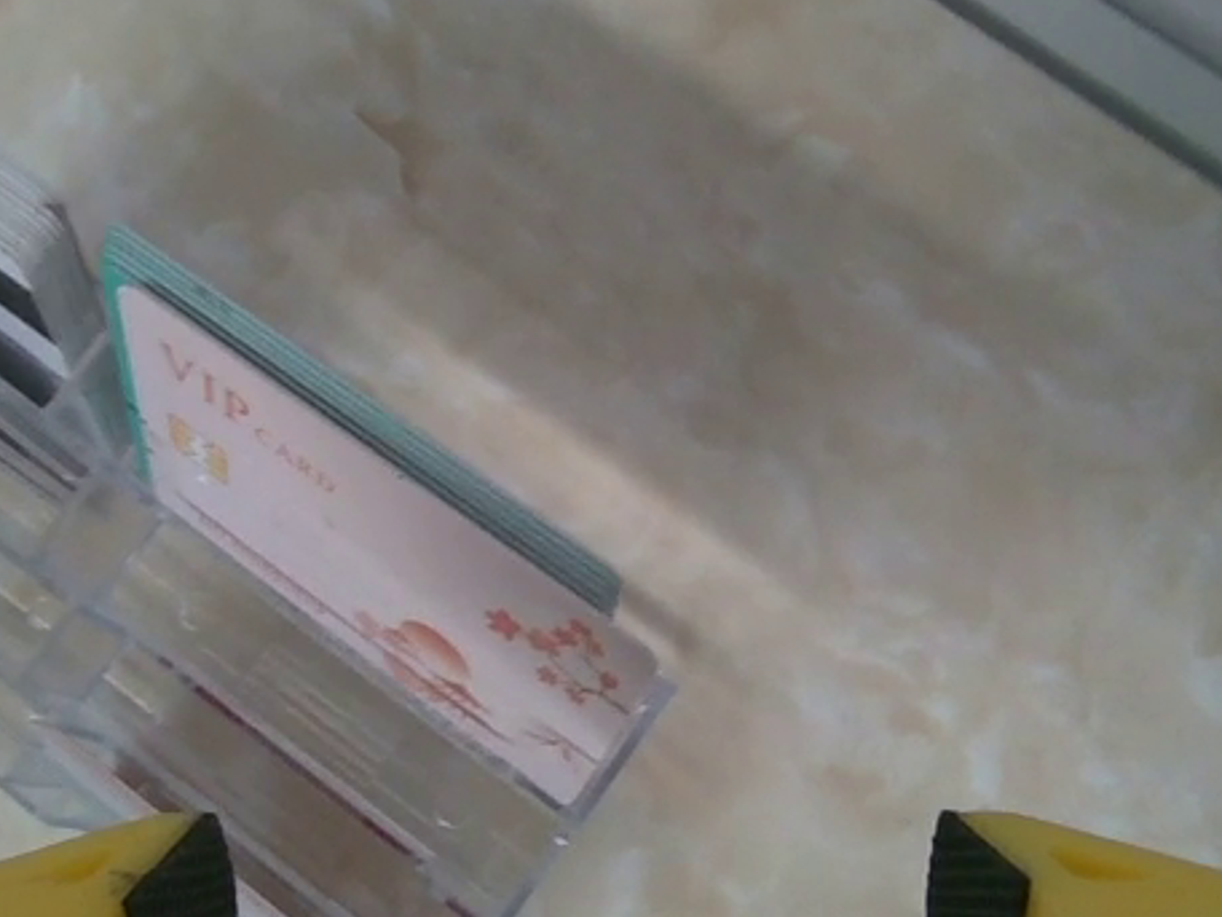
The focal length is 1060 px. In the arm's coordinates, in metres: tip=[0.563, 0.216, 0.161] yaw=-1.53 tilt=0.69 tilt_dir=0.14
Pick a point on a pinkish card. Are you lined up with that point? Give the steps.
Pinkish card: at (435, 601)
Going straight down, the gripper lands at: (630, 778)
Error right in the image ≈ -0.024 m
Error up in the image ≈ 0.029 m
Image right, in the arm's axes = (cos(yaw), sin(yaw)) = (cos(-1.53), sin(-1.53)) = (0.041, -0.999)
Image up, in the arm's axes = (-sin(yaw), cos(yaw)) = (0.999, 0.041)
Move = error right * image right + error up * image up = -0.024 * (0.041, -0.999) + 0.029 * (0.999, 0.041) = (0.028, 0.025) m
Target = tip + move = (0.563, 0.216) + (0.028, 0.025) = (0.591, 0.241) m
Length of the move = sqrt(0.028^2 + 0.025^2) = 0.038 m
Lined up (within 0.02 m)? 0.038 >= 0.02, so no
